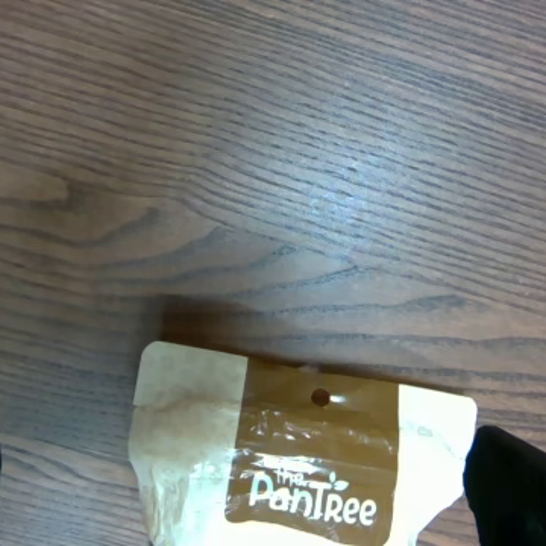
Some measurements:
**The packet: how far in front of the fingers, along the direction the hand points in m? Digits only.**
0.073

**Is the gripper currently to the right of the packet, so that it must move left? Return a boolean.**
false

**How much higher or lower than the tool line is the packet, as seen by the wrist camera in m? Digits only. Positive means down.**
0.079

